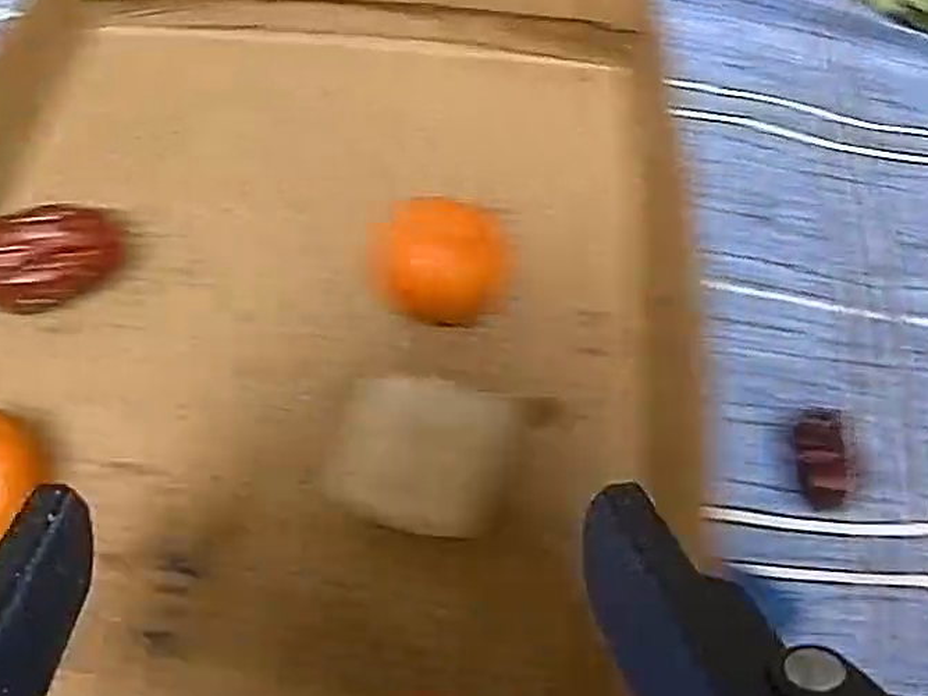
Input: Does the dark brown wrinkled fruit at (46, 258) fall inside the left half of the frame?
Output: yes
Input: Horizontally speaking, is the dark brown wrinkled fruit at (46, 258) between the bright orange at (440, 252) and the right edge of the image?
Output: no
